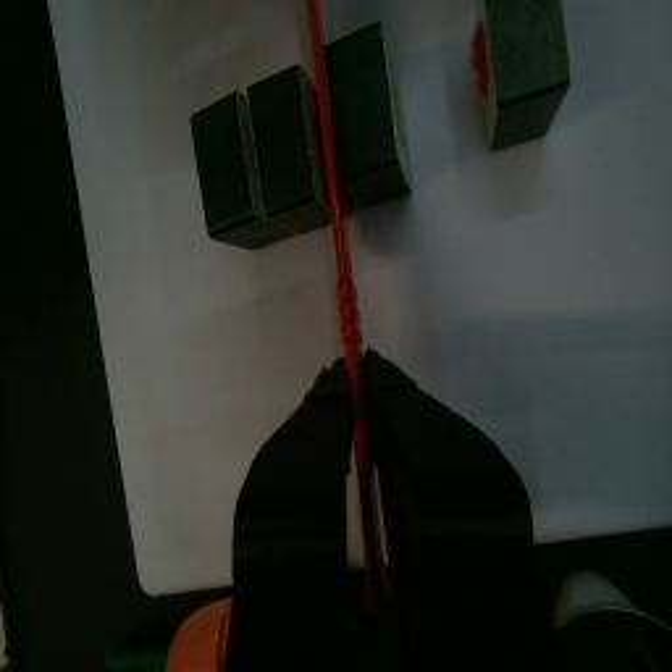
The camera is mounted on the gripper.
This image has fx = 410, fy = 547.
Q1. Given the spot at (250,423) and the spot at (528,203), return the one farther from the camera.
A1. the spot at (250,423)

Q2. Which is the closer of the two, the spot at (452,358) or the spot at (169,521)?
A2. the spot at (452,358)

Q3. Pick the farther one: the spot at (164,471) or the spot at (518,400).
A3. the spot at (164,471)

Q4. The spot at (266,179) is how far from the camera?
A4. approx. 14.8 cm

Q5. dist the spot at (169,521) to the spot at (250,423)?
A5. approx. 6.5 cm

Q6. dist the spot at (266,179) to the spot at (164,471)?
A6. approx. 13.5 cm

